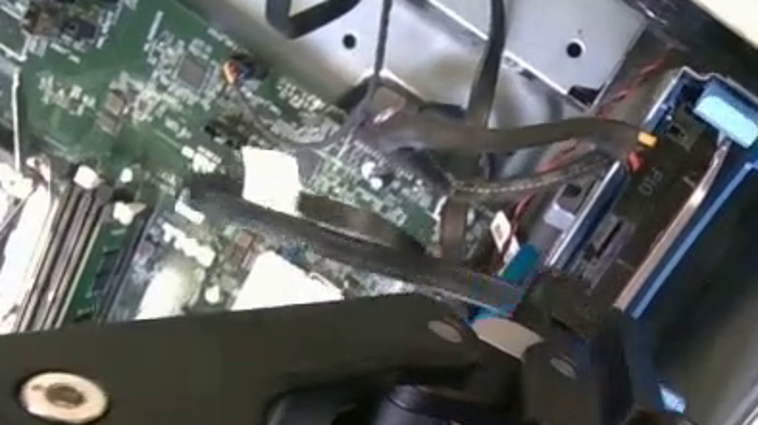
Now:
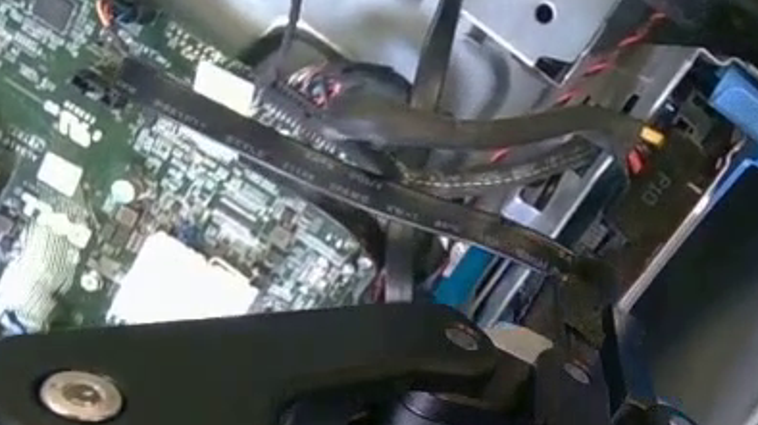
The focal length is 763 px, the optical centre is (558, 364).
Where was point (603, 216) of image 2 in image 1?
[613, 210]
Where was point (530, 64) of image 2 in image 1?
[564, 92]
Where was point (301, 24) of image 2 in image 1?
[384, 73]
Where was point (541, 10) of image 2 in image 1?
[572, 47]
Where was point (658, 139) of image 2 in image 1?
[652, 141]
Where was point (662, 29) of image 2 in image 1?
[673, 58]
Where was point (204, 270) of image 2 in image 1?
[304, 282]
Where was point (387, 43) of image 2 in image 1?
[457, 86]
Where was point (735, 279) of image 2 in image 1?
out of view
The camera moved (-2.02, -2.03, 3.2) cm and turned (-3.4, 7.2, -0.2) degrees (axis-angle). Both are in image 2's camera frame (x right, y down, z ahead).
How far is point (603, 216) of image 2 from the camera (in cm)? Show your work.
In image 1: (613, 210)
Lens distortion: small
With the camera's turn undone = (613, 210) rotated by (3.4, -7.2, 0.2) degrees = (518, 162)
Parallax in x = 518 - 603 = -85 px
Pixels from centre = 518 - 558 = -40 px
Depth = (focal length * move right - pixels from centre * move ahead) / parallax = (763 * (-2.02) - (-40) * 3.2) / (-85) = (-1541.26 - (-128)) / (-85) = -1413.26 / (-85) = 16.6 cm
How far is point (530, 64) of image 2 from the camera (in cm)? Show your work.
In image 1: (564, 92)
Lens distortion: small
With the camera's turn undone = (564, 92) rotated by (3.4, -7.2, 0.2) degrees = (468, 37)
Parallax in x = 468 - 530 = -62 px
Pixels from centre = 468 - 558 = -90 px
Depth = (focal length * move right - pixels from centre * move ahead) / parallax = (763 * (-2.02) - (-90) * 3.2) / (-62) = (-1541.26 - (-288)) / (-62) = -1253.26 / (-62) = 20.2 cm
